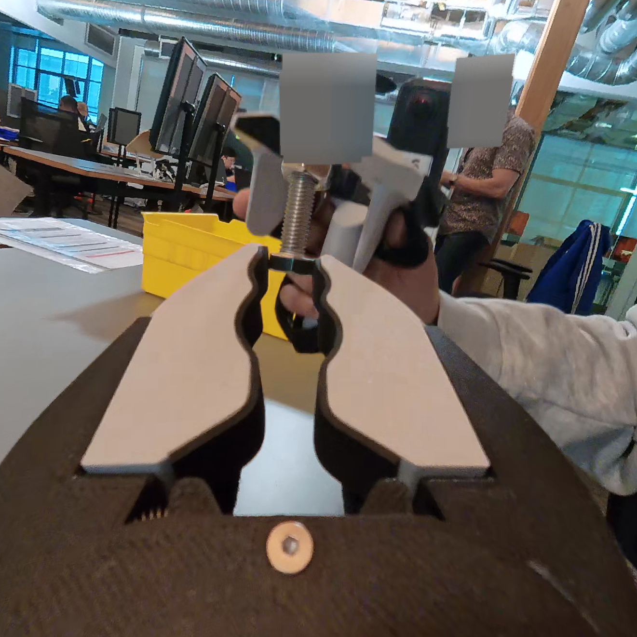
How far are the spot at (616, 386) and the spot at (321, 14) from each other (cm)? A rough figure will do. 518 cm
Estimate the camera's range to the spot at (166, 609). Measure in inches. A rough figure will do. 2 in
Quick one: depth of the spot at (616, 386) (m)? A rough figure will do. 0.33 m
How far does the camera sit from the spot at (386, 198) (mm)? 179 mm
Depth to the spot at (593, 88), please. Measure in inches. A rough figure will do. 137 in
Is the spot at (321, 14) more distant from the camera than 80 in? yes
